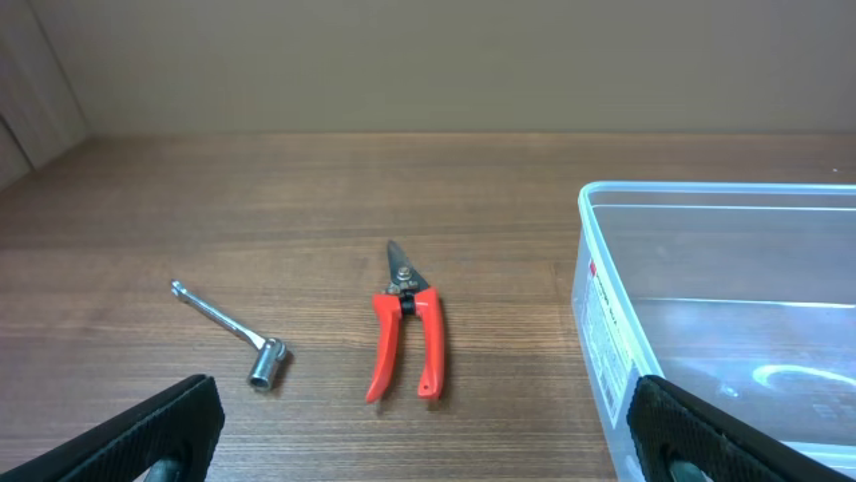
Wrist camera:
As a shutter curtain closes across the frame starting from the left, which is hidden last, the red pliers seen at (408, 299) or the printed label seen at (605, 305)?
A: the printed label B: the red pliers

A

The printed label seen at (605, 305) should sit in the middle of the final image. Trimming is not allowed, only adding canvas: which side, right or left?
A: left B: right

B

